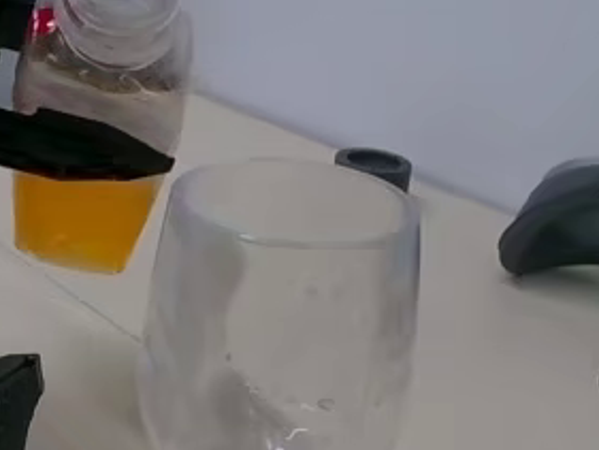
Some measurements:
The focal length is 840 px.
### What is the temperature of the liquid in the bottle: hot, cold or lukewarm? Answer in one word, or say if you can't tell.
Unknown

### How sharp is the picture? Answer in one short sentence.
The picture is somewhat soft and blurry, with little fine detail.

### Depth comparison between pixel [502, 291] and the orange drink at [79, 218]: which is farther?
Pixel [502, 291]

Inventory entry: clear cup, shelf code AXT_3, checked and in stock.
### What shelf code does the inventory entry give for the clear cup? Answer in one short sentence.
The shelf code given for the clear cup is AXT_3.

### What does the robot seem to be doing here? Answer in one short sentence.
It seems to be holding a bottle near a clear cup, probably to pour the liquid into it.

